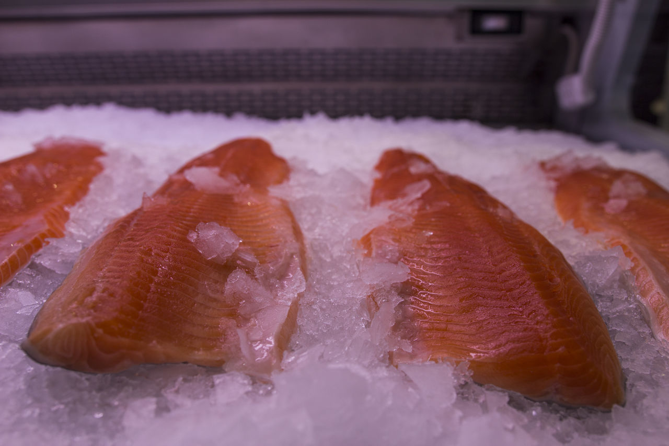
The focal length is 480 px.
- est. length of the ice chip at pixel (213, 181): 5 centimetres
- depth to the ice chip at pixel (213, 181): 40 centimetres
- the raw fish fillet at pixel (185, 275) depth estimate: 30 centimetres
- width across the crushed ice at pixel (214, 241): 3 centimetres
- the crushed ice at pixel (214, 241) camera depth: 32 centimetres
